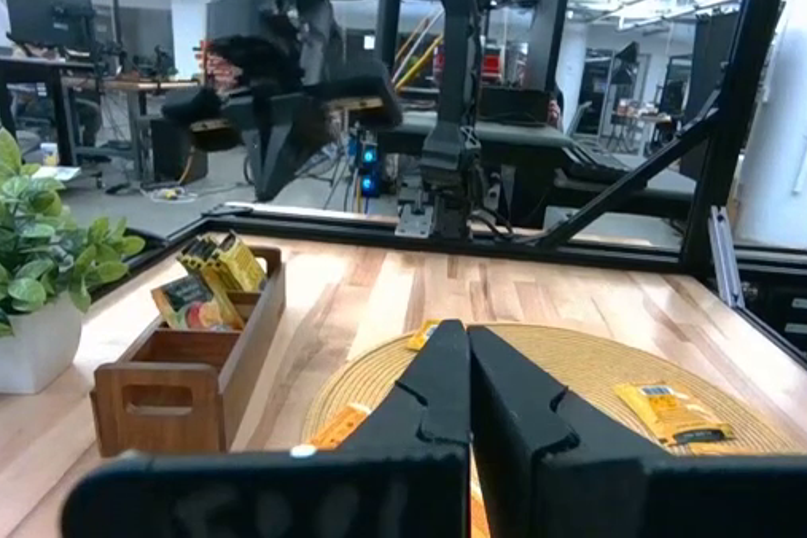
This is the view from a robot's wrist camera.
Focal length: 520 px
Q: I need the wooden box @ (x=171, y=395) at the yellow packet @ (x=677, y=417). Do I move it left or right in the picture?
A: Right
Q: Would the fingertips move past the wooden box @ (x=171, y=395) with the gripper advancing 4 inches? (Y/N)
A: N
